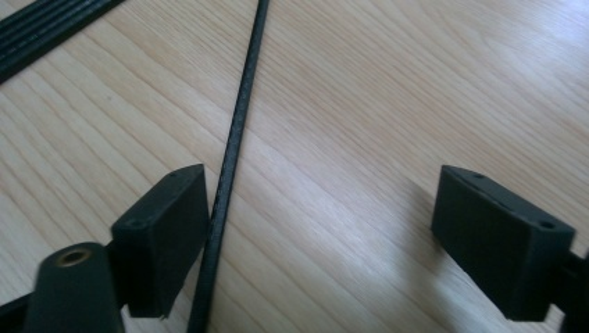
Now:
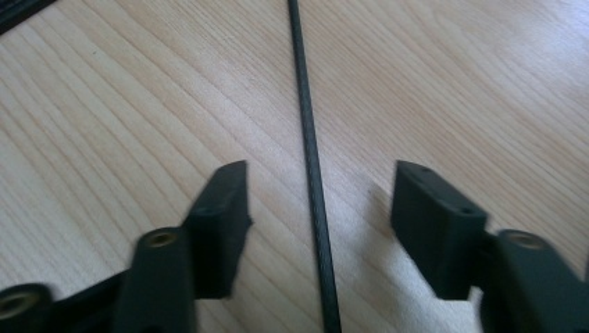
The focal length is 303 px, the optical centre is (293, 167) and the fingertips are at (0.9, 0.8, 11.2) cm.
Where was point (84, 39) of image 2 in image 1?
[96, 83]
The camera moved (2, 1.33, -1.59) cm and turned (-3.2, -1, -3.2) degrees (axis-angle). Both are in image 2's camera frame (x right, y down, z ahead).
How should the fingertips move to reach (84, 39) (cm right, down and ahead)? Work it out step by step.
Same point in image 1: (96, 83)
Lens distortion: small
Without the rotation = (96, 83) rotated by (3.2, 1, 3.2) degrees = (105, 55)
Shift in x = 105 − 84 = 21 px
Pixels from centre = 105 − 293 = -188 px
Depth = (focal length × move right − pixels from centre × move ahead) ÷ shift = (303 × 2 − (-188) × (-1.59)) ÷ 21 = (606 − 298.92) ÷ 21 = 307.08 ÷ 21 = 14.6 cm
Right of the camera = (x − centre x) × depth ÷ focal length = (84 − 293) × 14.6 ÷ 303 = -10.1 cm
Down from the camera = (y − centre y) × depth ÷ focal length = (39 − 167) × 14.6 ÷ 303 = -6.2 cm
Offset = (right, down, depth) − fingertips = (-10.1, -6.2, 14.6) − (0.9, 0.8, 11.2) = (-11.0, -7.0, 3.4) cm
If I closed now, would that point be between the fingertips? no
